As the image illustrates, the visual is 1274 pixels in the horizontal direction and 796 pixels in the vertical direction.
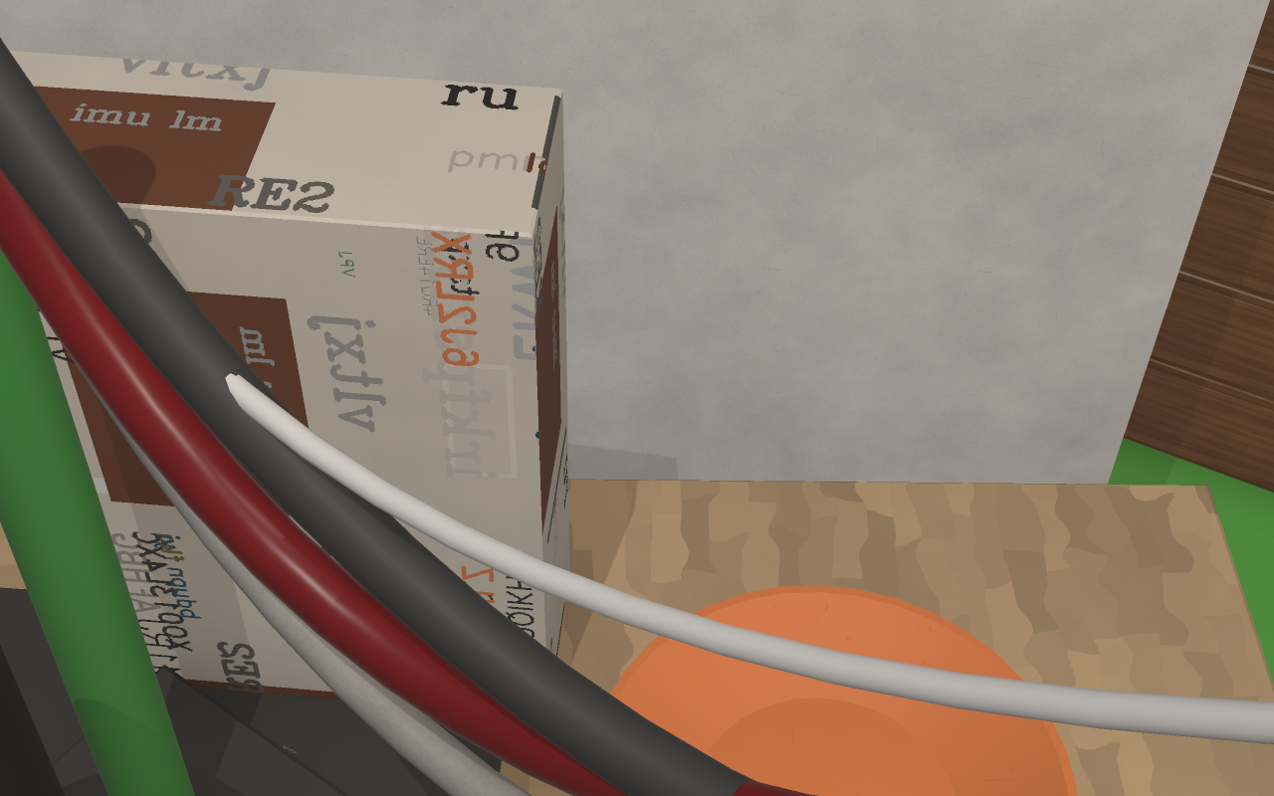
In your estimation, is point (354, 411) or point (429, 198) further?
point (354, 411)

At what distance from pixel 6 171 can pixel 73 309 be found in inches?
1.35

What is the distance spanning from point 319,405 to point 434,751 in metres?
0.142

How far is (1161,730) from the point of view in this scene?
0.673 ft

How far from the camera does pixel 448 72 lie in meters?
0.638

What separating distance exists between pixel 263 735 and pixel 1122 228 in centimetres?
40.3

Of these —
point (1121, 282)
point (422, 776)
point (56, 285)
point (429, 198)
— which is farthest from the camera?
point (1121, 282)

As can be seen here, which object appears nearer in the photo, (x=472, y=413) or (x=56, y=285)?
(x=56, y=285)

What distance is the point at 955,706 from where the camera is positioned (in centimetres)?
22.8

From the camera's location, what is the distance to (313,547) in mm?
339

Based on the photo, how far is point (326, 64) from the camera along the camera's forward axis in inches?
24.99

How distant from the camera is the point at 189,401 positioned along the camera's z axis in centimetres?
30.9

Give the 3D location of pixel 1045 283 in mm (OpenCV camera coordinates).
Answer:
(176, -50, 717)

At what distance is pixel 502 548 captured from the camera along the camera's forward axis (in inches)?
11.17

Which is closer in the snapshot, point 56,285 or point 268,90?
point 56,285

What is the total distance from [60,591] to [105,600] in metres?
0.013

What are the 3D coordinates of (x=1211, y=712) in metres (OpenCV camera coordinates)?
(0.069, 0.038, 0.199)

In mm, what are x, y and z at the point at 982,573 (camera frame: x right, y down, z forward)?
(127, 65, 611)

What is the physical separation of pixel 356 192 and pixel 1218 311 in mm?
1237

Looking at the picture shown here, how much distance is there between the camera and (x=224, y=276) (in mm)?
430

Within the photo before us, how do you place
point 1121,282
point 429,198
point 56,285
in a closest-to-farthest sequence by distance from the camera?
1. point 56,285
2. point 429,198
3. point 1121,282

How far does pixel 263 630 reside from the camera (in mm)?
541

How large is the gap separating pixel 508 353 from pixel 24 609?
253 mm
